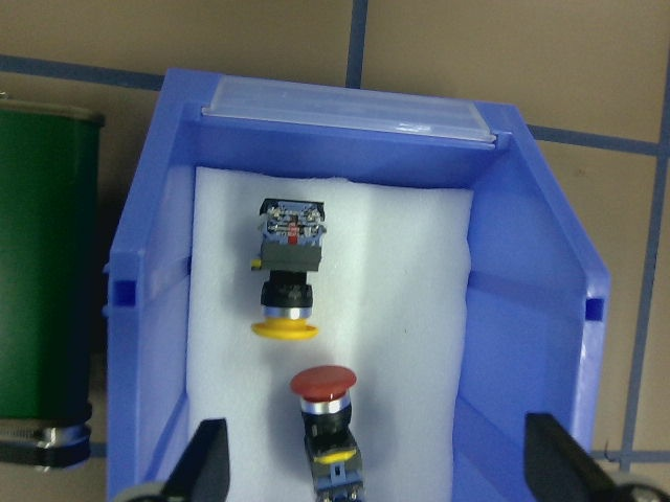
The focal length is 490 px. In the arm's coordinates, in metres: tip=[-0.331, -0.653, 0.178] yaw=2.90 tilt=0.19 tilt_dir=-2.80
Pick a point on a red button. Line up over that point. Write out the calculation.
Red button: at (319, 384)
Spot straight below the gripper: (320, 342)
Offset right in the picture ≈ -0.004 m
Offset up in the picture ≈ -0.018 m
Picture right, in the arm's axes = (cos(yaw), sin(yaw)) = (cos(2.90), sin(2.90)) = (-0.971, 0.239)
Picture up, in the arm's axes = (-sin(yaw), cos(yaw)) = (-0.239, -0.971)
Move = offset right · picture right + offset up · picture up = -0.004 · (-0.971, 0.239) + (-0.018) · (-0.239, -0.971) = (0.008, 0.017) m
Target = tip + move = (-0.331, -0.653) + (0.008, 0.017) = (-0.323, -0.636) m
Length of the move = √(0.008² + 0.017²) = 0.019 m
Lined up before the move (within 0.02 m)? 0.019 < 0.02, so yes
